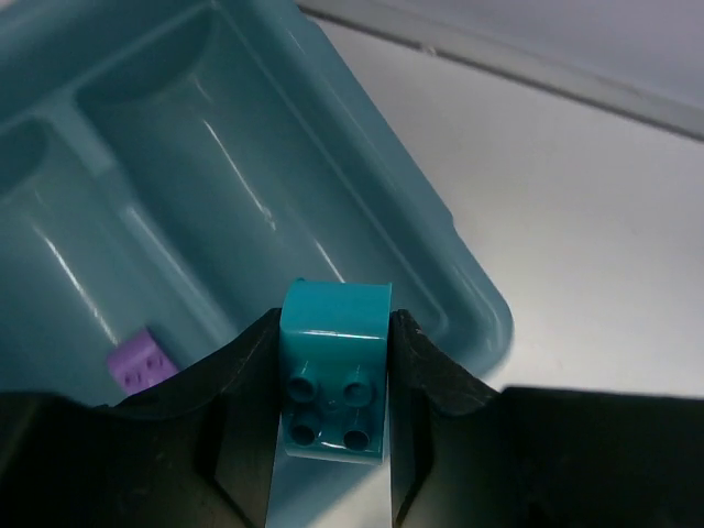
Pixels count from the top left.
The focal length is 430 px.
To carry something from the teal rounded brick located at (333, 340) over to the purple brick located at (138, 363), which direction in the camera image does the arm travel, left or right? left
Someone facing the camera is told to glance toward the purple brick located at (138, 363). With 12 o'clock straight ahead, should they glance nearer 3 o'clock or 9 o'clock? 3 o'clock
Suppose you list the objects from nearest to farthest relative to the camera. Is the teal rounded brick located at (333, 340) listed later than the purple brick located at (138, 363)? no
